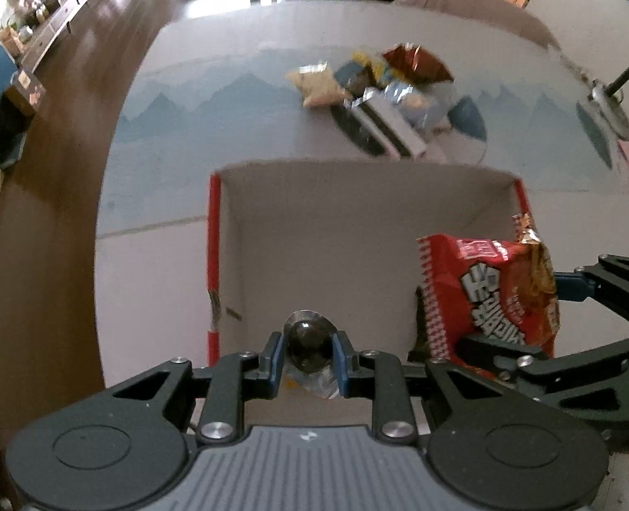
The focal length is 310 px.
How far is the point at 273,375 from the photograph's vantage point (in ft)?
0.321

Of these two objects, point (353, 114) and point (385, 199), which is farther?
point (353, 114)

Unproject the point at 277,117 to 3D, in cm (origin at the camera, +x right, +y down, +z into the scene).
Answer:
(-4.6, -17.7, 36.1)

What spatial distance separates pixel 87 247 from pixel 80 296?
0.704 ft

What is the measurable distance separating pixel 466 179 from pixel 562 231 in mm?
256

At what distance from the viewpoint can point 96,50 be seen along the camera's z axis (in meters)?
1.409

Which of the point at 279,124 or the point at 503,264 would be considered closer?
the point at 503,264

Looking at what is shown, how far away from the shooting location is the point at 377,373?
89mm

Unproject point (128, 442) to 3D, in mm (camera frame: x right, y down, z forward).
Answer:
(-40, 40, 48)

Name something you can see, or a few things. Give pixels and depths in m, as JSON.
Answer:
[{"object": "dark round wrapped candy", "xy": [308, 347], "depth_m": 0.140}, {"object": "cardboard box", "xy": [353, 222], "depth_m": 0.319}]

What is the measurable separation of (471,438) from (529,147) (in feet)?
1.656

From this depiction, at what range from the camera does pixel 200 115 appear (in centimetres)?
35.7

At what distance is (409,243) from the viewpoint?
318mm

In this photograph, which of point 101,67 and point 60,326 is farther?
point 101,67

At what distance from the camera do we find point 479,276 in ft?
0.466

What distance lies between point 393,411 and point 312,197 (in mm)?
225

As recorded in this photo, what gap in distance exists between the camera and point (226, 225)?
0.240 m

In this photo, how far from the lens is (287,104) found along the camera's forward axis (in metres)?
0.368
